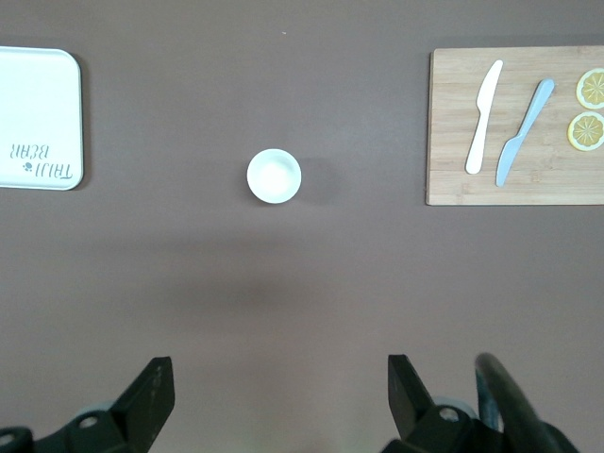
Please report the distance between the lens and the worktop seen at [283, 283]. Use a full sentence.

The worktop seen at [283, 283] is at a depth of 618 millimeters.

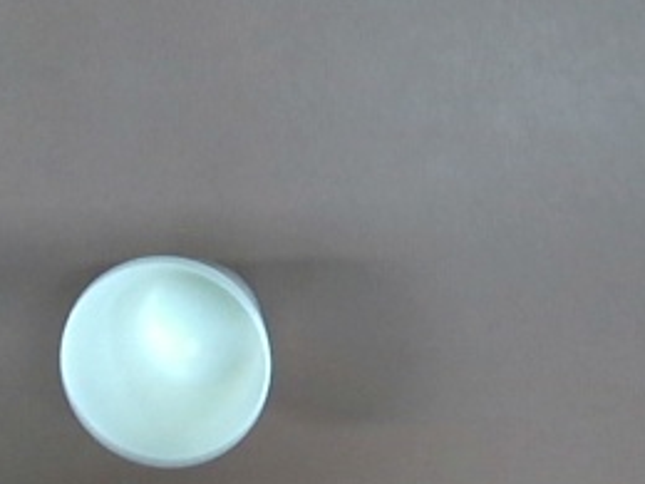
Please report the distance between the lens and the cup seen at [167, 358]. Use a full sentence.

The cup seen at [167, 358] is at a depth of 382 millimeters.

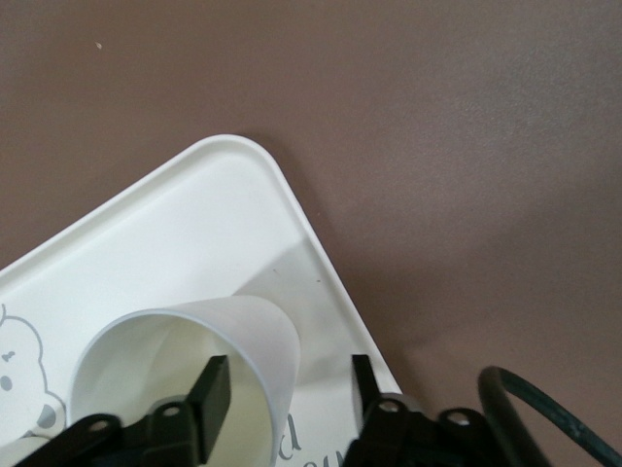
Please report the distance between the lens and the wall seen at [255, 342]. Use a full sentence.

The wall seen at [255, 342] is at a depth of 139 millimeters.

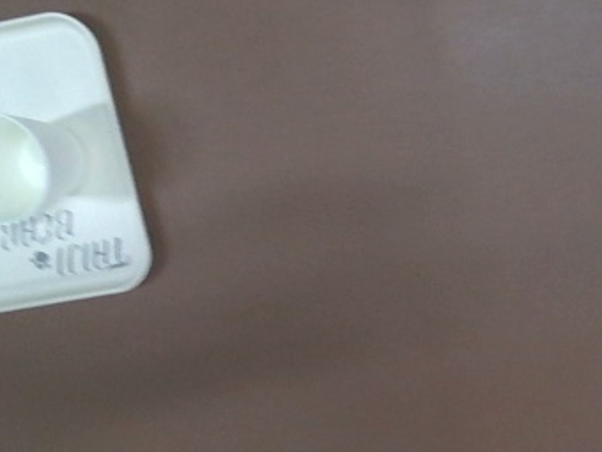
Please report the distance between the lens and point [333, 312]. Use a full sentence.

Point [333, 312] is at a depth of 568 millimeters.

